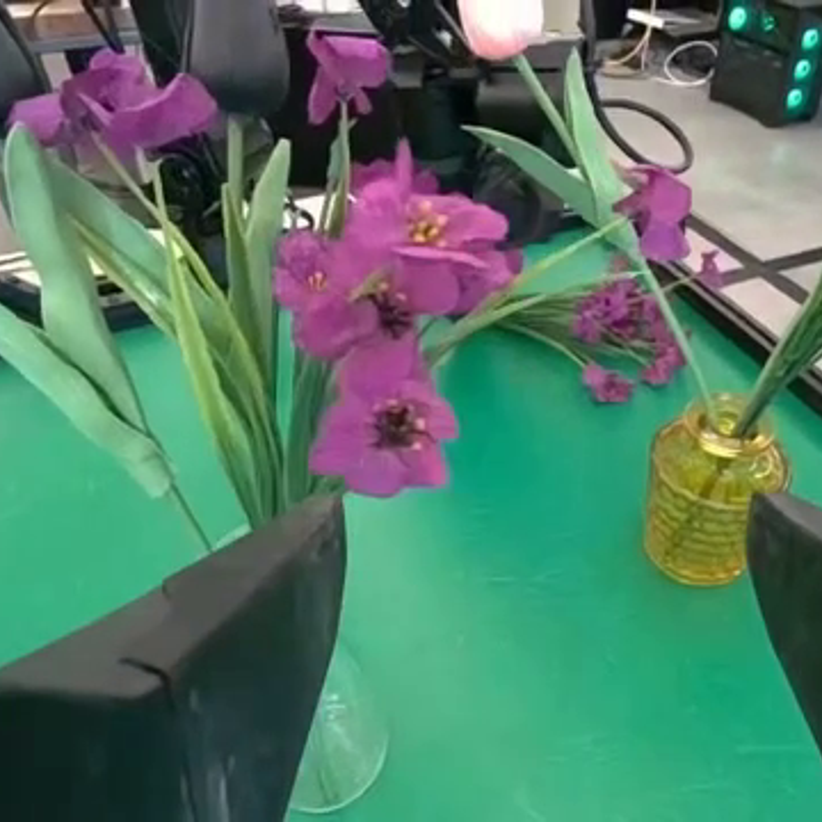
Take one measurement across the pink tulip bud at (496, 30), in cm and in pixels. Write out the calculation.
Actual span ≈ 3.1 cm
Opposite edges: (464, 30), (542, 30)
Span in the image = 542 - 464 = 78 px
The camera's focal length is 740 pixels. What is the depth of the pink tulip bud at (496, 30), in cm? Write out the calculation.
Depth = focal length * actual span / span in the image = 740 * 3.1 / 78 = 29.4 cm
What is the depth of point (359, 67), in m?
0.217
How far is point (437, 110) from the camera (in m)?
0.474
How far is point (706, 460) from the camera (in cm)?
36.8
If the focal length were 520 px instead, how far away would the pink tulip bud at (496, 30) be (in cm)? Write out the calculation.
Depth = focal length * actual span / span in the image = 520 * 3.1 / 78 = 20.7 cm
